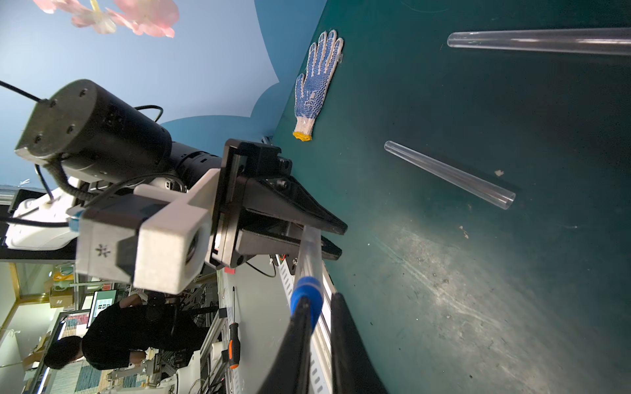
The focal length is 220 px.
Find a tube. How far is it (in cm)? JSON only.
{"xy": [489, 192], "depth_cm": 20.5}
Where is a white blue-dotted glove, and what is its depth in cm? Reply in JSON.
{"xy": [312, 85], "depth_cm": 48.8}
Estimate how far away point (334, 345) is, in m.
0.07
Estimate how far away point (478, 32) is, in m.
0.23
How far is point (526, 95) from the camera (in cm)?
19.4
